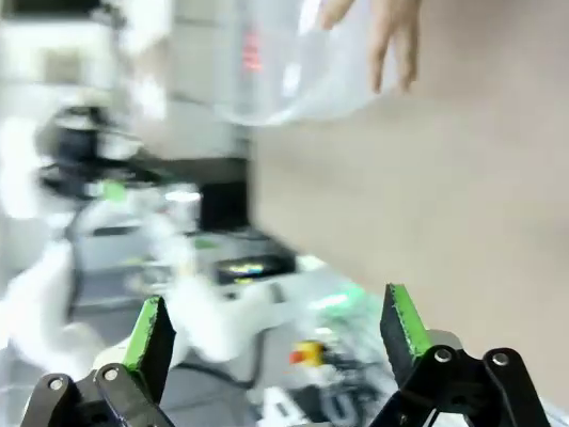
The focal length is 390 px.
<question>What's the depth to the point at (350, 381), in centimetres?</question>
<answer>92.4 centimetres, roughly.</answer>
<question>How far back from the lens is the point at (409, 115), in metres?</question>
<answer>That's 0.549 metres.</answer>
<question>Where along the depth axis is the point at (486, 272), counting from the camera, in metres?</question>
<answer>Roughly 0.460 metres from the viewpoint.</answer>
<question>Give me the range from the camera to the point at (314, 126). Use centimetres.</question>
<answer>Its depth is about 76.3 centimetres.</answer>
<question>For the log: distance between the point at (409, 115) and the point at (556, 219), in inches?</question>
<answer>Approximately 10.6 inches.</answer>
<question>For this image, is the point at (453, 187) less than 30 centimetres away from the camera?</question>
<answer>no</answer>
